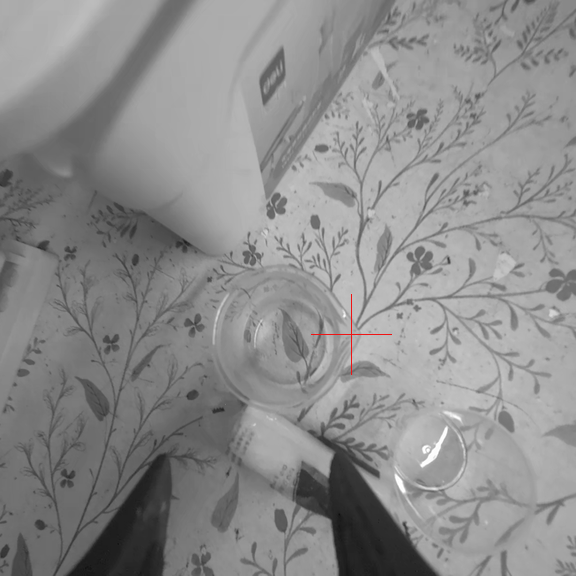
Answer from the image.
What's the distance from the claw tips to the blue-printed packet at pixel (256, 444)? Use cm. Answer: 7.7 centimetres
